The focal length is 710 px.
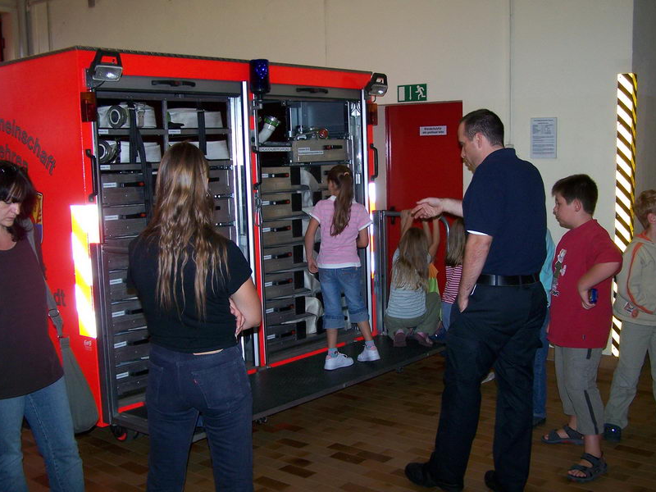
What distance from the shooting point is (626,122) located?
6497 mm

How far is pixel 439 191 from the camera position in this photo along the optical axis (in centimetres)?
800

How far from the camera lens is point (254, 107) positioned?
17.7 feet

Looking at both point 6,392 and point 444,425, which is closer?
point 6,392

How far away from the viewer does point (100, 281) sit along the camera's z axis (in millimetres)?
4523

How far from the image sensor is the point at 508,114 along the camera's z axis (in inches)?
278

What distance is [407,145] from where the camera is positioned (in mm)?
8199

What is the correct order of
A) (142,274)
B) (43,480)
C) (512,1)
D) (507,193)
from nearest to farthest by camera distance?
(142,274) → (507,193) → (43,480) → (512,1)

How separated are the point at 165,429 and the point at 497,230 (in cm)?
190

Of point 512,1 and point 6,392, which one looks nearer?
point 6,392

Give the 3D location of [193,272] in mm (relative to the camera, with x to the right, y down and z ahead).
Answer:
(-508, 100, 2670)

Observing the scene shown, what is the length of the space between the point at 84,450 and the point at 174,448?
2.30 metres

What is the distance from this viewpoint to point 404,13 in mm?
7662

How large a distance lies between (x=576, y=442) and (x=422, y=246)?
2168 mm

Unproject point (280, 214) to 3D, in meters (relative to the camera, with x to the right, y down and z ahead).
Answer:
(-0.40, -0.26, 5.96)

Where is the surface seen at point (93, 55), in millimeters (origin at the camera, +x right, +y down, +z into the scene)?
(-1450, -1181, 4382)

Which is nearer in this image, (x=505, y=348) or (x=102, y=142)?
(x=505, y=348)

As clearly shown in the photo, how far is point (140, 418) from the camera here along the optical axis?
456 centimetres

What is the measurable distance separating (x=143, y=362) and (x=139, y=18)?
21.4 ft

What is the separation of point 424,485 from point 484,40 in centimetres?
470

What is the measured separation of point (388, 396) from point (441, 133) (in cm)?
333

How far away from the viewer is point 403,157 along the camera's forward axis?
325 inches

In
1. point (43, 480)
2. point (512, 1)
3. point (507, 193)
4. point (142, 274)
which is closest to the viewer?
point (142, 274)
